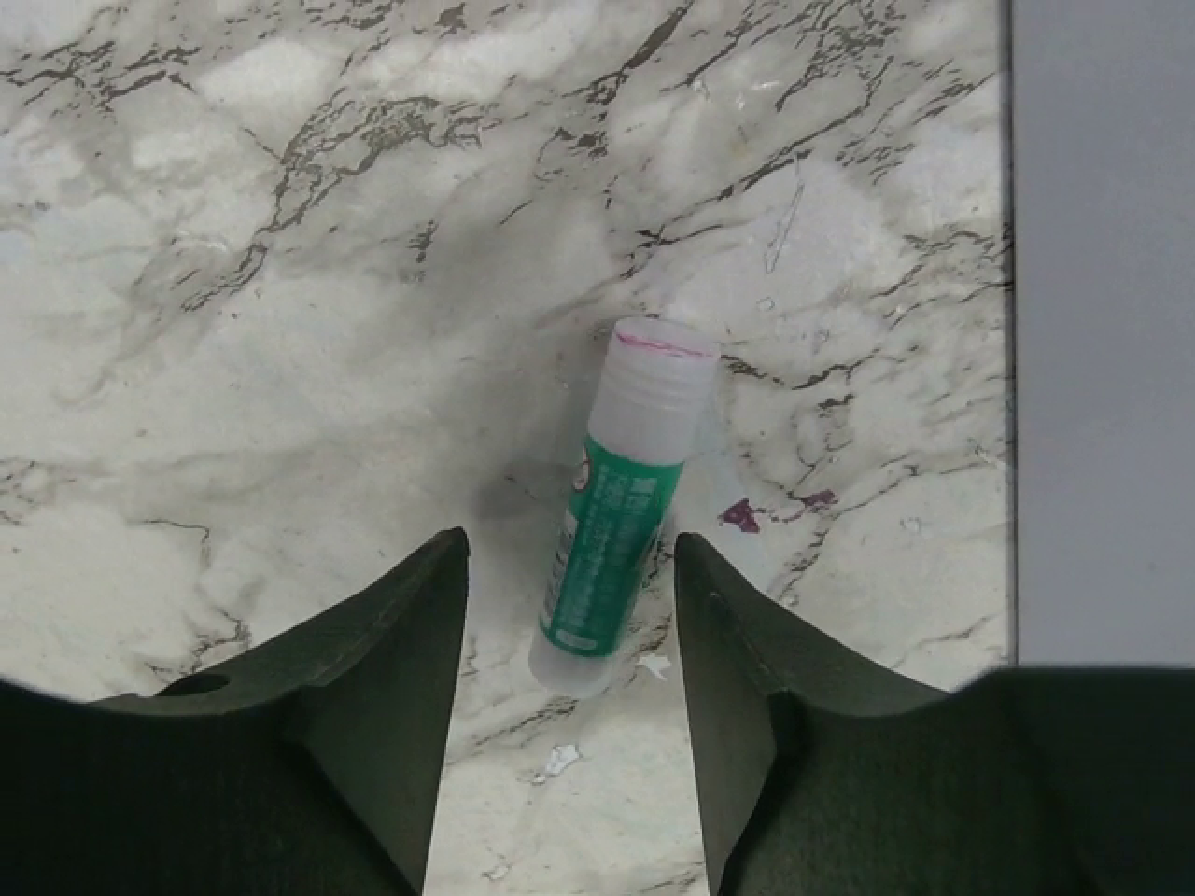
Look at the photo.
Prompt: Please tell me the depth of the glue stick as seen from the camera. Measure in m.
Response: Around 0.131 m.

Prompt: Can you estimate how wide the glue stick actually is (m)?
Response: Around 0.019 m.

